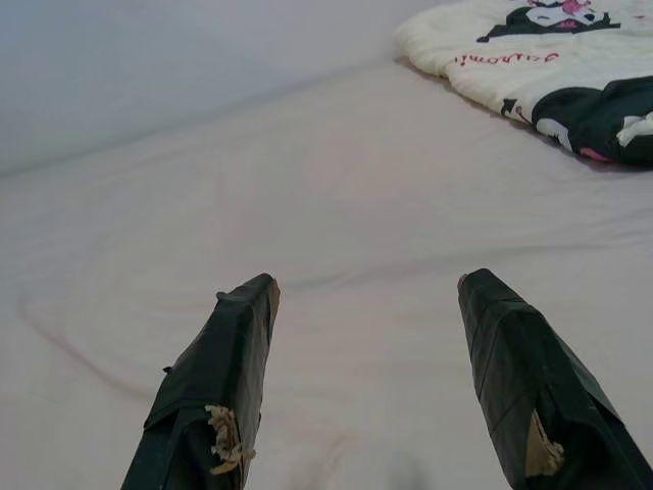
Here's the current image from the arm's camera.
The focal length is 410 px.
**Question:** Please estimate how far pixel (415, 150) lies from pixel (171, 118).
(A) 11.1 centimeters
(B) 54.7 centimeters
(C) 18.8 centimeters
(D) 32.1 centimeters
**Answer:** (B) 54.7 centimeters

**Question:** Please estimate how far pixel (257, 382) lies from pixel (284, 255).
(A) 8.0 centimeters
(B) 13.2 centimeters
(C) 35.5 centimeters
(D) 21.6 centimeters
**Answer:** (C) 35.5 centimeters

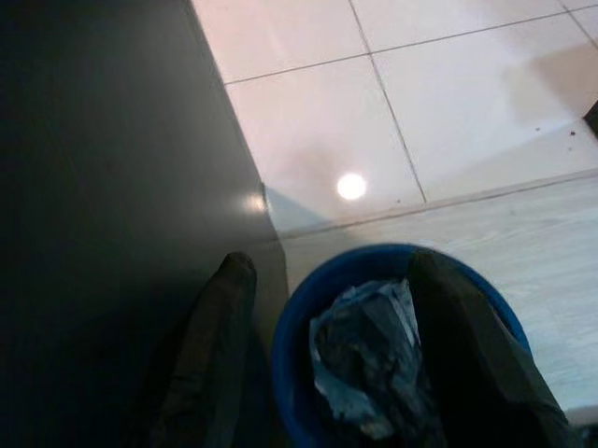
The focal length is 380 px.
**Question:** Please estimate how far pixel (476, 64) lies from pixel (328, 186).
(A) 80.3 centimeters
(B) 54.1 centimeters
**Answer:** (B) 54.1 centimeters

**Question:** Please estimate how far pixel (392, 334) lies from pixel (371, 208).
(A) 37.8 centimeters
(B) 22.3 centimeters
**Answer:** (A) 37.8 centimeters

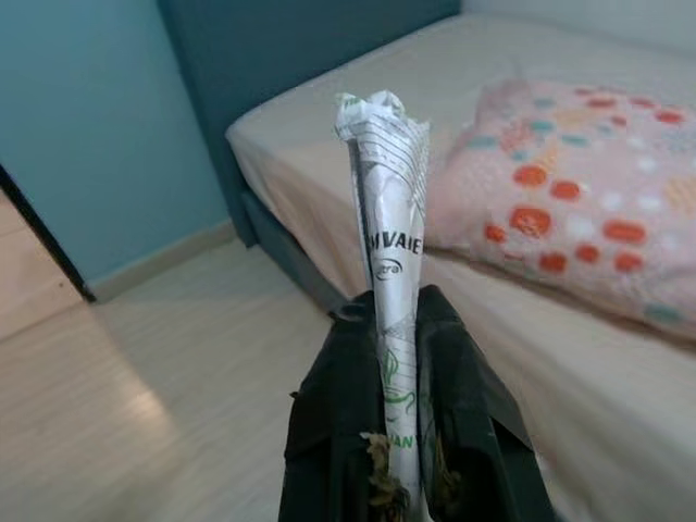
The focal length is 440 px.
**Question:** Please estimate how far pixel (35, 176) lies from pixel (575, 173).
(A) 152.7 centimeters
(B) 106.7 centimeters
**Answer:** (B) 106.7 centimeters

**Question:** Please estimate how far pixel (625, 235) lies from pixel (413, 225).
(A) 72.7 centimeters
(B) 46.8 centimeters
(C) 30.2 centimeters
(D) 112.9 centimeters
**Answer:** (B) 46.8 centimeters

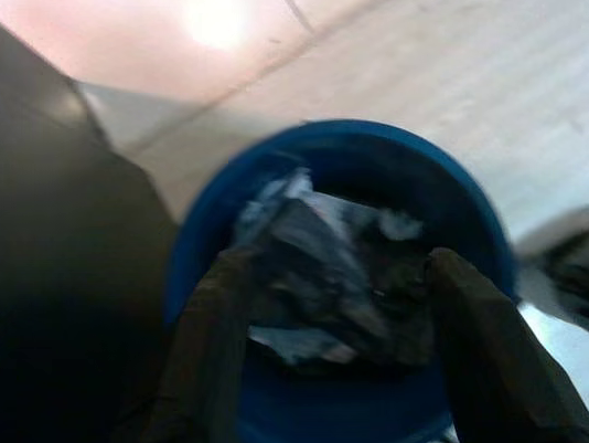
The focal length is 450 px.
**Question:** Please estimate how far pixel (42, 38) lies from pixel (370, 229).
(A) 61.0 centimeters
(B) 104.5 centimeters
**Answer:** (A) 61.0 centimeters

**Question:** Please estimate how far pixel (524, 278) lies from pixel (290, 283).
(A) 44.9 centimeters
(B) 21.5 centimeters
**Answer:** (B) 21.5 centimeters

